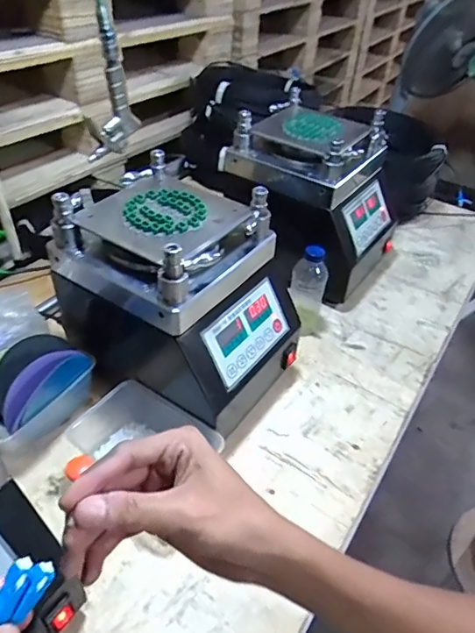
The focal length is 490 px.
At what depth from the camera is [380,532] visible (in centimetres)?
144.5

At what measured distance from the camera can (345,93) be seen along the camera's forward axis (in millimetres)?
2144

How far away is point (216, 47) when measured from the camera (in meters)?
1.350

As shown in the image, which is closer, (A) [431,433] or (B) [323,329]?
(B) [323,329]

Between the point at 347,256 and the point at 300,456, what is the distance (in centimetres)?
35.9

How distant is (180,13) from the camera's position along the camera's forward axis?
1.228 meters

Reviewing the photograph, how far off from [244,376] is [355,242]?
0.369 metres

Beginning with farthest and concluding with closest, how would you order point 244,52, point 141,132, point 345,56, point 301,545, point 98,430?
point 345,56
point 244,52
point 141,132
point 98,430
point 301,545

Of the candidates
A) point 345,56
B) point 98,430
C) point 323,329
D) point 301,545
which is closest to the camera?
point 301,545

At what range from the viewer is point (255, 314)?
67.3 centimetres

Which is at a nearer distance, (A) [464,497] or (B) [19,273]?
(B) [19,273]

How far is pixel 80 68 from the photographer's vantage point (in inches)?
38.85

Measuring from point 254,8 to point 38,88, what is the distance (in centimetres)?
68.7

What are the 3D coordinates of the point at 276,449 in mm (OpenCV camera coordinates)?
(55, 188, 697)

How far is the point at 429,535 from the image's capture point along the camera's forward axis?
1.463 m

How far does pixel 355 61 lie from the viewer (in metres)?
2.053

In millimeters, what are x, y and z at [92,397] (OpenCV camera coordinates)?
(-217, 121, 738)

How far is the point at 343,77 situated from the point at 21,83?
1493 millimetres

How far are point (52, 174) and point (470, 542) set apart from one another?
54.68 inches

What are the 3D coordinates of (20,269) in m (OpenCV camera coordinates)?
(-0.424, -0.092, 0.963)

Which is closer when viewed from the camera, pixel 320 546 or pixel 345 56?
pixel 320 546

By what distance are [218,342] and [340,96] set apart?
6.218 ft

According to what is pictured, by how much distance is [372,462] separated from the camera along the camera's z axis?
0.686 m
